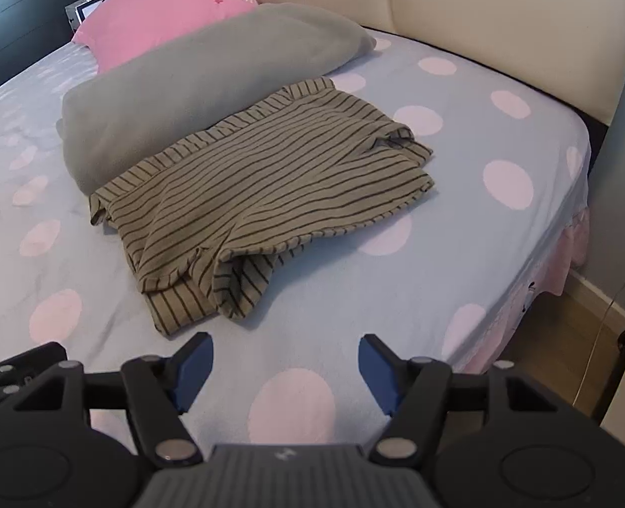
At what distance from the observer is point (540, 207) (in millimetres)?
377

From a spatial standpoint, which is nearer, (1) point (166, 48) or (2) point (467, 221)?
(2) point (467, 221)

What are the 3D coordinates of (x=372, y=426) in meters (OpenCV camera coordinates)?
(0.045, 0.125, 0.249)

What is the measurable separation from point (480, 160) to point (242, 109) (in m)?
0.321

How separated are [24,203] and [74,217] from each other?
0.148 metres

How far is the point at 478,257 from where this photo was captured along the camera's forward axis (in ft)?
1.109

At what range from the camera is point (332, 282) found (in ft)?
1.078

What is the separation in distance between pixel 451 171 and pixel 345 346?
24.5 cm

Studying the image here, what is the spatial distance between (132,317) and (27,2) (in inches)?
92.45

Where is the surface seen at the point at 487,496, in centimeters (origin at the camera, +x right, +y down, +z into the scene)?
(2.7, 3.6, 4.3)

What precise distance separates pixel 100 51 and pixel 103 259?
65.0cm

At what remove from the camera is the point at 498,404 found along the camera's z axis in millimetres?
68

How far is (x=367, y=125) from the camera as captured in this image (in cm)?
40.7

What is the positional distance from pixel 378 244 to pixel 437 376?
0.890 ft

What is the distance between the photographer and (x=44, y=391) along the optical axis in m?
0.068

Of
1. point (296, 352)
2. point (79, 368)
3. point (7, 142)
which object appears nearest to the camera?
point (79, 368)

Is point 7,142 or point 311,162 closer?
point 311,162

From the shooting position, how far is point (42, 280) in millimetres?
347

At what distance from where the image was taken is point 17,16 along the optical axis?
131.4 cm

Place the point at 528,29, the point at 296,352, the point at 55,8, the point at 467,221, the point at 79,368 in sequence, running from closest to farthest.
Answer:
the point at 79,368, the point at 296,352, the point at 467,221, the point at 528,29, the point at 55,8

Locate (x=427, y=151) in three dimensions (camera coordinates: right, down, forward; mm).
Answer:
(138, -120, 417)

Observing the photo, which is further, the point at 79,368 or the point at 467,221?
the point at 467,221

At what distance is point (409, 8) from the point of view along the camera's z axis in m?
0.594
